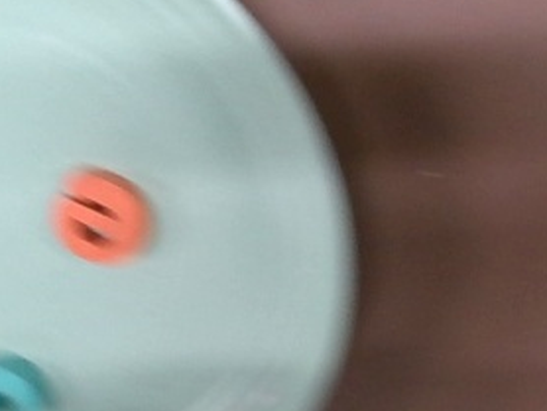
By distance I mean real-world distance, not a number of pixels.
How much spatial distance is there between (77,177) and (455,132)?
0.344ft

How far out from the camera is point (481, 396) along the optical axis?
236mm

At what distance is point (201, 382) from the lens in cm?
23.6

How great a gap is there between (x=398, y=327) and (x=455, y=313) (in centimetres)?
1.8

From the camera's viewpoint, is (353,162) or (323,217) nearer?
(323,217)

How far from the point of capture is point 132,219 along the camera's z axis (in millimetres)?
219

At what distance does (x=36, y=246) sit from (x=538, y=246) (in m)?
0.147

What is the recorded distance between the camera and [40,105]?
0.719 ft

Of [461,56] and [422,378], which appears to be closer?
[461,56]

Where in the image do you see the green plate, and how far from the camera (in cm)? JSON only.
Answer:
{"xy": [274, 132], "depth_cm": 20.1}

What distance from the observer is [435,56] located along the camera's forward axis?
207 millimetres

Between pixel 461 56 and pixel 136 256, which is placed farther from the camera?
pixel 136 256

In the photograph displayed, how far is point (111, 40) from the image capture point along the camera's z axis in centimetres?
21.0

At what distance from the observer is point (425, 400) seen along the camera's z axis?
0.239m

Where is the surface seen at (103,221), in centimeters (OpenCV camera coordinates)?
(-4.6, 0.5, 22.0)

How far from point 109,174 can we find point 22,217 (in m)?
0.030

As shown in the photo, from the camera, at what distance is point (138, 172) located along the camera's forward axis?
0.221m

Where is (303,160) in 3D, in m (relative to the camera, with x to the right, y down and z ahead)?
(0.008, -0.011, 0.196)
